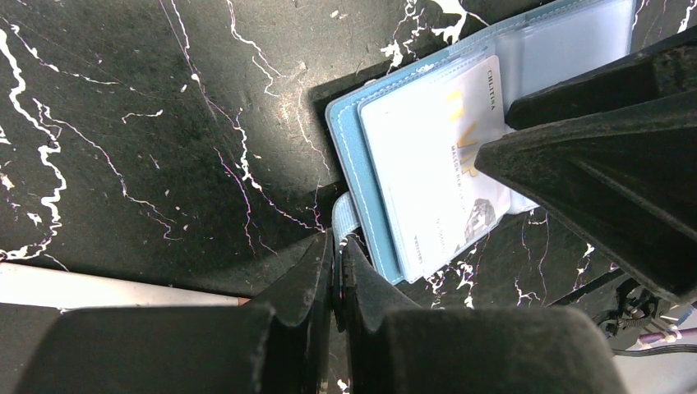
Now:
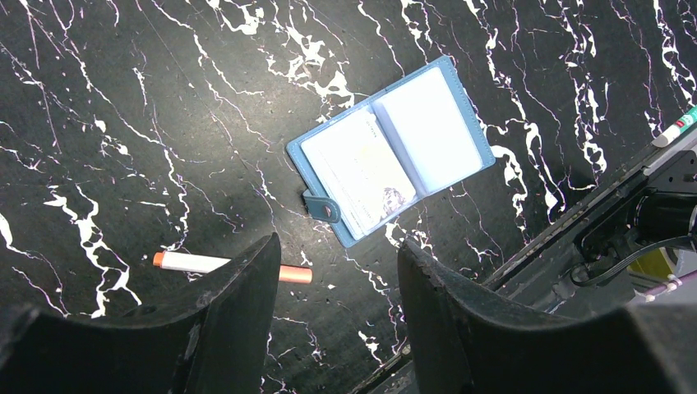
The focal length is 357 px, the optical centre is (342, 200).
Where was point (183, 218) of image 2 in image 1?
[51, 201]
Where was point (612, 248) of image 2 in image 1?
[653, 303]
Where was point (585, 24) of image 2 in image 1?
out of view
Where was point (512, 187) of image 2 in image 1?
hidden
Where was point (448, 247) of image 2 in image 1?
[491, 287]
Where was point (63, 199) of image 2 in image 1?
out of view
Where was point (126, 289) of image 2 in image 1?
out of view
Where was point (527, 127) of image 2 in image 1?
hidden
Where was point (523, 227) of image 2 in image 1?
[581, 270]
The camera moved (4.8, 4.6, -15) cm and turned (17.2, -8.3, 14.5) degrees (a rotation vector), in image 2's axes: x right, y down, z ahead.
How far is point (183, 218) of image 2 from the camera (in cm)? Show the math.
Match in image 1: (51, 201)
Lens distortion: small
With the camera's turn undone = (51, 201) rotated by (-17.2, 8.3, -14.5) degrees = (133, 371)
Shift in y = 371 - 218 = 153 px
Pixels from centre = 371 - 200 = 171 px
Depth = (focal length * move down - pixels from centre * move ahead) / shift = (357 * 4.6 - 171 * (-15)) / 153 = (1642.2 - (-2565)) / 153 = 4207.2 / 153 = 27.5 cm
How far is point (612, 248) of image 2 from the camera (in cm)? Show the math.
Match in image 1: (653, 303)
Lens distortion: small
With the camera's turn undone = (653, 303) rotated by (-17.2, 8.3, -14.5) degrees = (844, 343)
Shift in x = 844 - 612 = 232 px
Pixels from centre = 844 - 342 = 502 px
Depth = (focal length * move right - pixels from centre * move ahead) / shift = (357 * 4.8 - 502 * (-15)) / 232 = (1713.6 - (-7530)) / 232 = 9243.6 / 232 = 39.8 cm
